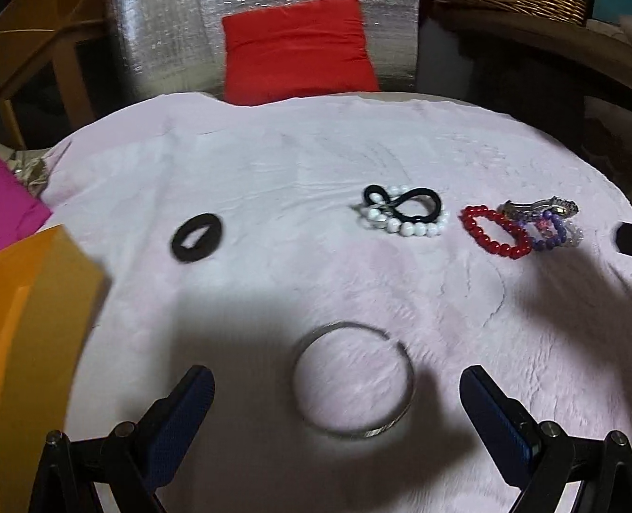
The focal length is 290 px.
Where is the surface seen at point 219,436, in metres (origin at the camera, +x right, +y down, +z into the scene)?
(-0.049, 0.086, 0.115)

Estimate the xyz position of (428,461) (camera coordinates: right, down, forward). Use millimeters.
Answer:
(49, 91, 97)

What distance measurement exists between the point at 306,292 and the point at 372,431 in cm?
8.7

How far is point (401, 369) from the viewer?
131mm

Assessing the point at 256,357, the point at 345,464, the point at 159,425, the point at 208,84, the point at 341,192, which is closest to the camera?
the point at 159,425

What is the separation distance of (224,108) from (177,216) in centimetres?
37.4

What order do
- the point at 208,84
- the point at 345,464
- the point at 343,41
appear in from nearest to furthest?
the point at 345,464
the point at 343,41
the point at 208,84

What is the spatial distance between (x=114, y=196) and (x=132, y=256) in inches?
7.24

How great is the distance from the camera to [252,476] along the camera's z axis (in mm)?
101

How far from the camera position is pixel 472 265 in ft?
0.57

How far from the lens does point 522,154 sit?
30.3 centimetres

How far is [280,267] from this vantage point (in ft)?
0.60

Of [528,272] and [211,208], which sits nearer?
[528,272]

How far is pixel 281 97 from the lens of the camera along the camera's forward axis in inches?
24.86

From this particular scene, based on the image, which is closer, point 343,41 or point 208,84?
point 343,41

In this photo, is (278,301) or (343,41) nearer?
(278,301)

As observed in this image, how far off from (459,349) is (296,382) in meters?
0.09

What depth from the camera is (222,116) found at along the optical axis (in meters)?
0.47

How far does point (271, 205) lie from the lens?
23.1 centimetres

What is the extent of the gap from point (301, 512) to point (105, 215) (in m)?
0.37

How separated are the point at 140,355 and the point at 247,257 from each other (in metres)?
0.10

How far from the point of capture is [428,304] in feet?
0.51

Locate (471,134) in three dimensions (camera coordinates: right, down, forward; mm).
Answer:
(212, -176, 336)
